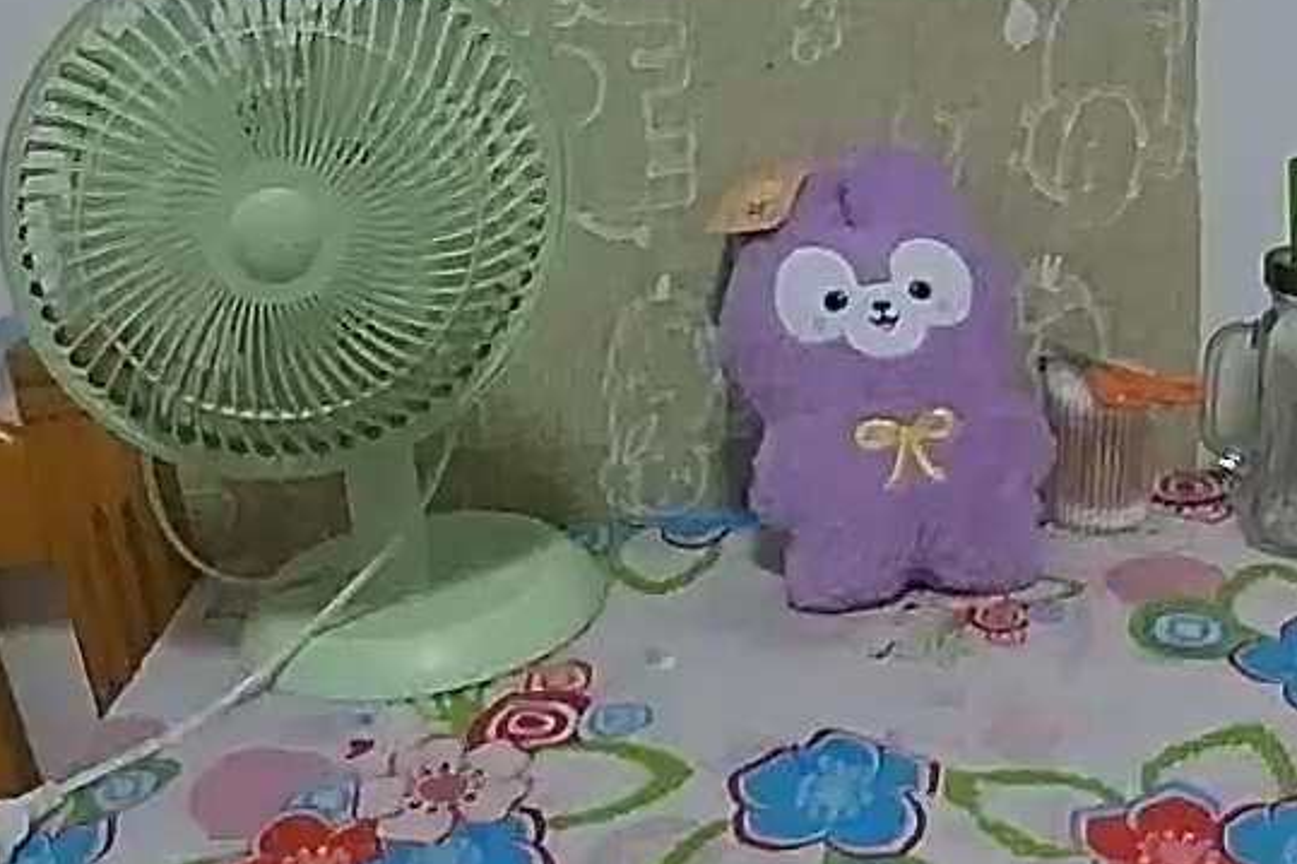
<question>Imagine someone sliding the purple plush toy over to the green desk fan. Right or left, in the image?</question>
<answer>left</answer>
<question>quick one: in the image, would the green desk fan go down or up to get to the purple plush toy?</question>
<answer>down</answer>
<question>Based on the photo, is the purple plush toy narrow enough to grip with fingers that open to 2 in?</question>
<answer>no</answer>
